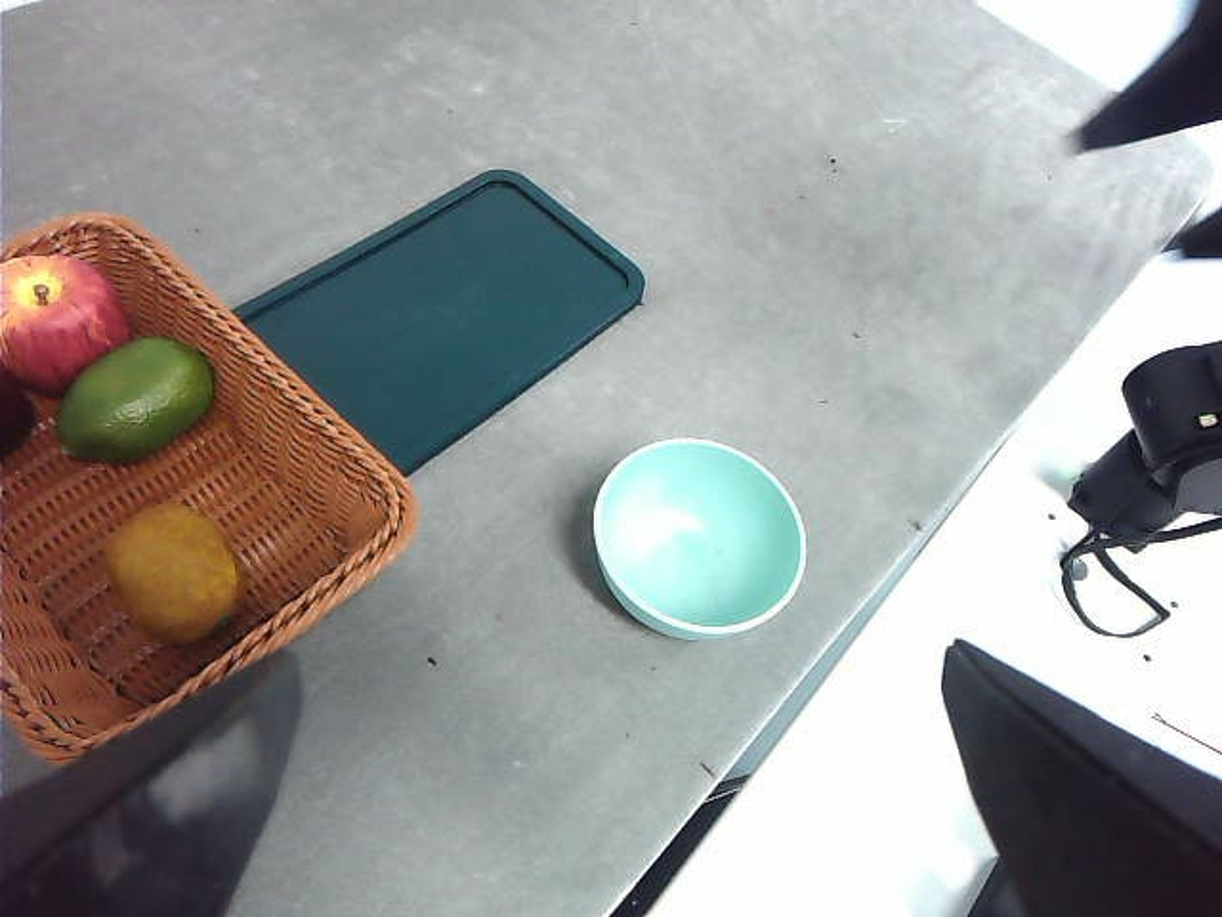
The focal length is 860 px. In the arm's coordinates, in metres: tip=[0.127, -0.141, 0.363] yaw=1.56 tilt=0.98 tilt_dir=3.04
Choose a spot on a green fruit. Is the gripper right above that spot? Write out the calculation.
Green fruit: at (146, 392)
Where the gripper would land: below the picture
Error right in the picture: about -0.222 m
Error up in the picture: about 0.249 m
Picture right, in the arm's axes = (cos(yaw), sin(yaw)) = (cos(1.56), sin(1.56)) = (0.011, 1.000)
Picture up, in the arm's axes = (-sin(yaw), cos(yaw)) = (-1.000, 0.011)
Move = error right * picture right + error up * picture up = -0.222 * (0.011, 1.000) + 0.249 * (-1.000, 0.011) = (-0.251, -0.219) m
Target = tip + move = (0.127, -0.141) + (-0.251, -0.219) = (-0.124, -0.360) m
Distance to move = sqrt((-0.251)^2 + (-0.219)^2) = 0.333 m
Lined up (within 0.02 m)? 0.333 >= 0.02, so no
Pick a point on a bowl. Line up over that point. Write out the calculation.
Bowl: at (697, 530)
Where the gripper would land: below the picture
Error right in the picture: about 0.087 m
Error up in the picture: about 0.230 m
Picture right, in the arm's axes = (cos(yaw), sin(yaw)) = (cos(1.56), sin(1.56)) = (0.011, 1.000)
Picture up, in the arm's axes = (-sin(yaw), cos(yaw)) = (-1.000, 0.011)
Move = error right * picture right + error up * picture up = 0.087 * (0.011, 1.000) + 0.230 * (-1.000, 0.011) = (-0.229, 0.090) m
Target = tip + move = (0.127, -0.141) + (-0.229, 0.090) = (-0.102, -0.051) m
Distance to move = sqrt((-0.229)^2 + 0.090^2) = 0.246 m
Already lined up (within 0.02 m)? 0.246 >= 0.02, so no
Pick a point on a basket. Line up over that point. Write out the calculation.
Basket: at (312, 507)
Where the gripper would land: below the picture
Error right in the picture: about -0.138 m
Error up in the picture: about 0.216 m
Picture right, in the arm's axes = (cos(yaw), sin(yaw)) = (cos(1.56), sin(1.56)) = (0.011, 1.000)
Picture up, in the arm's axes = (-sin(yaw), cos(yaw)) = (-1.000, 0.011)
Move = error right * picture right + error up * picture up = -0.138 * (0.011, 1.000) + 0.216 * (-1.000, 0.011) = (-0.218, -0.136) m
Target = tip + move = (0.127, -0.141) + (-0.218, -0.136) = (-0.091, -0.277) m
Distance to move = sqrt((-0.218)^2 + (-0.136)^2) = 0.257 m
Already lined up (within 0.02 m)? 0.257 >= 0.02, so no
